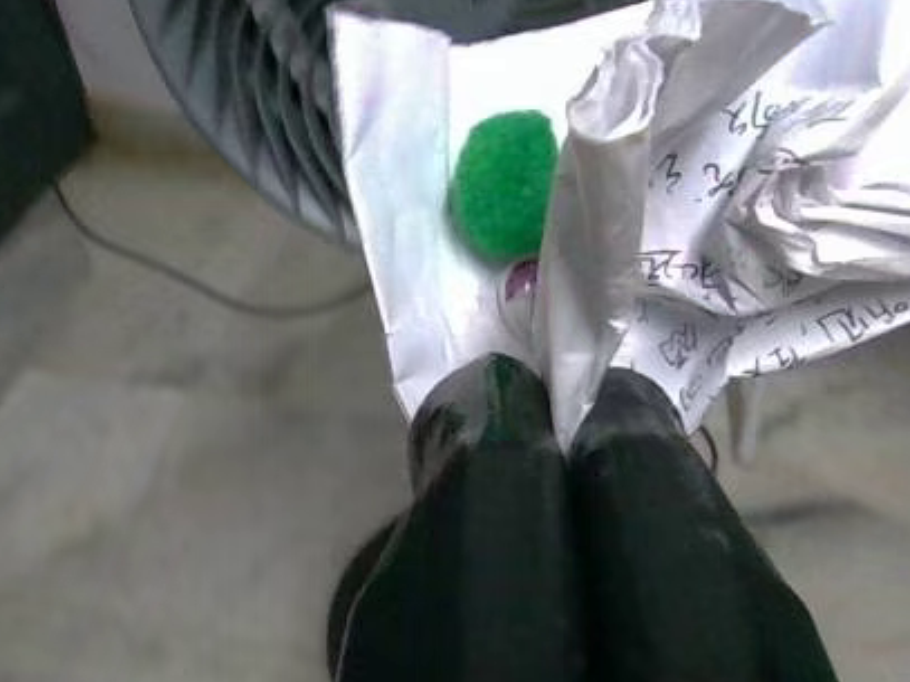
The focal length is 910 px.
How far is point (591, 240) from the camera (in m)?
0.091
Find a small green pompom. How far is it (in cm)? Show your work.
Pixel: (501, 171)
Endpoints: (486, 263), (512, 113)
Apparent size = √((512 - 486)² + (263 - 113)²) = 152 px
Actual size ≈ 2.0 cm
Distance = focal length · actual size / apparent size = 910 · 2.0 / 152 = 12.0 cm
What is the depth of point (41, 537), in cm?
92.1
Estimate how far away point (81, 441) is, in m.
1.000
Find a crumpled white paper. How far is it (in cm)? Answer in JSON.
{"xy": [761, 166], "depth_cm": 10.5}
